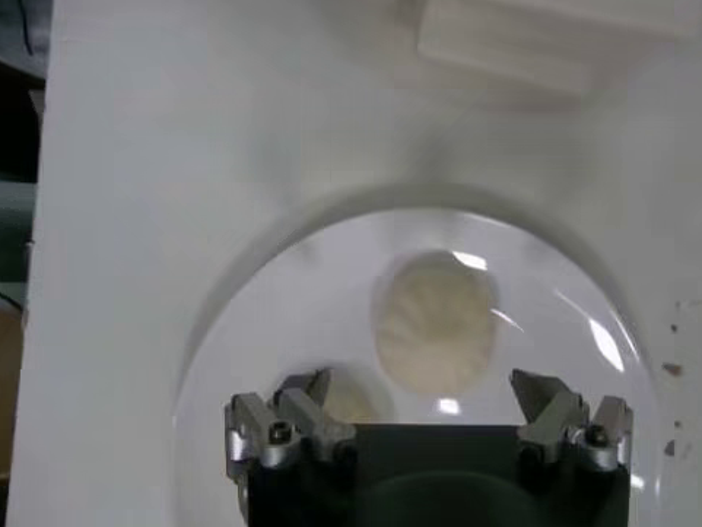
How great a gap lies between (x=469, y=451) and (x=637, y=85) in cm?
31.5

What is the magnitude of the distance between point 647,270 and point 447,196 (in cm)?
15.5

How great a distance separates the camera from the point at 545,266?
1.025ft

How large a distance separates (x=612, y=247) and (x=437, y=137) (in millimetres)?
148

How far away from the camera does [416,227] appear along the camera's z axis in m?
0.311

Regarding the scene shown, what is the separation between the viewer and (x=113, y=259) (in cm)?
33.0

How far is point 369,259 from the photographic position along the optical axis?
0.314 meters

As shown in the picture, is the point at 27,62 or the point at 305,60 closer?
the point at 305,60

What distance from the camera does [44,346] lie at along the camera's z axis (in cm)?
32.8

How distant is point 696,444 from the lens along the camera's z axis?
315 mm

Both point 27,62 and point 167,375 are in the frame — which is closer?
point 167,375

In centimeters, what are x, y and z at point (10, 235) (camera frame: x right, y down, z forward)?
(-57.0, -4.7, 86.4)

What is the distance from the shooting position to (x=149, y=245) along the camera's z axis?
1.084 ft

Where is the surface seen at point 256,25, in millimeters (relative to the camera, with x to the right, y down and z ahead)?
(-65, -164, 338)

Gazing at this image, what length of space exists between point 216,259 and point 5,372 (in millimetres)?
973

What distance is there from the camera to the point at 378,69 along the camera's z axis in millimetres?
334

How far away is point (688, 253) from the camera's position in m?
0.323

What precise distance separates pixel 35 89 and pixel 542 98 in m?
0.822

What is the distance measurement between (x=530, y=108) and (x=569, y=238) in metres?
0.097

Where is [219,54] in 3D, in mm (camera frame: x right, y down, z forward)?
(-89, -143, 337)
